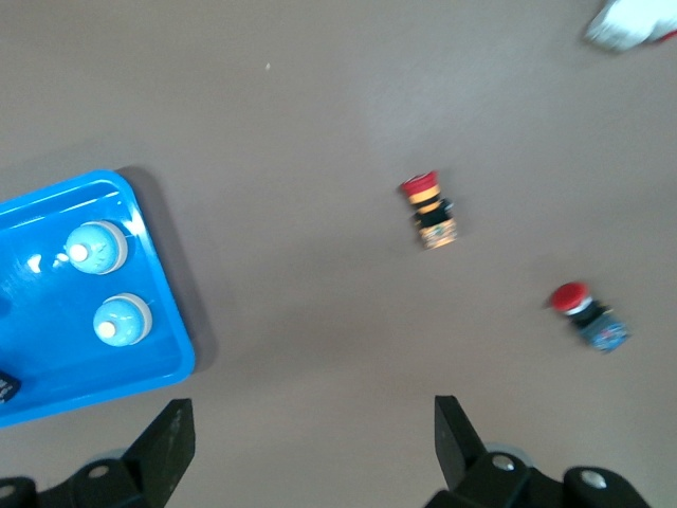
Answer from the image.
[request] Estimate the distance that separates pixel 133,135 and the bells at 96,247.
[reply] Approximately 5 inches
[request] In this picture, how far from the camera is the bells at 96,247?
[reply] Approximately 18 inches
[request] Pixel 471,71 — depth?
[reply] Approximately 17 inches
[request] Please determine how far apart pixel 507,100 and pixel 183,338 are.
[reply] Approximately 18 inches
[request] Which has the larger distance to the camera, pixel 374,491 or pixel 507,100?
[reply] Pixel 374,491
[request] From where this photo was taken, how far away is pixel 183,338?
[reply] Approximately 19 inches
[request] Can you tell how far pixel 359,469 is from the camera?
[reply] Approximately 21 inches
